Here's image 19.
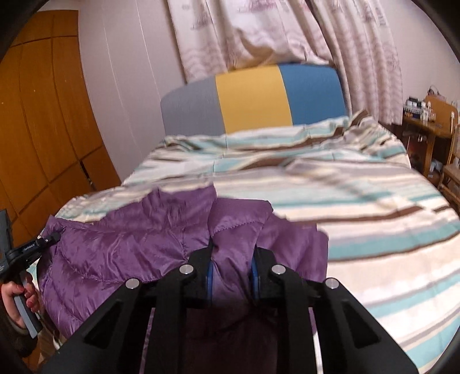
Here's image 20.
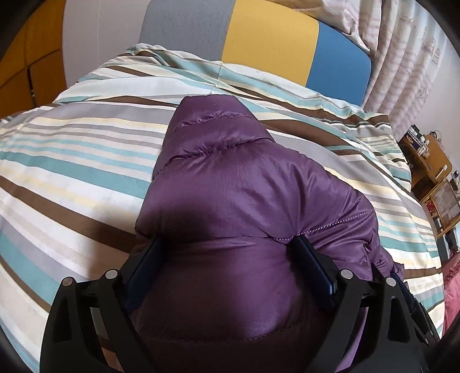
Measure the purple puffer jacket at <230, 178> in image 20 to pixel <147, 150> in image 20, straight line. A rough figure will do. 13cm
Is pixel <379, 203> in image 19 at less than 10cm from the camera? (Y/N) N
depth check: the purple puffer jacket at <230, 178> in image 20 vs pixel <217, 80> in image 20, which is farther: Pixel <217, 80> in image 20
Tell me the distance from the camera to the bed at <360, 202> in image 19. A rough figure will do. 28cm
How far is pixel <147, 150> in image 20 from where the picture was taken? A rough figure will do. 18cm
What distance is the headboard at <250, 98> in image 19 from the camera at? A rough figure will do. 87cm
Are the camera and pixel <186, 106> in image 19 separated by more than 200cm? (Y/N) N
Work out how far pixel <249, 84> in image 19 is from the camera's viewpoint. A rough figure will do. 85cm
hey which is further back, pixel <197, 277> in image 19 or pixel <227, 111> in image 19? Pixel <227, 111> in image 19
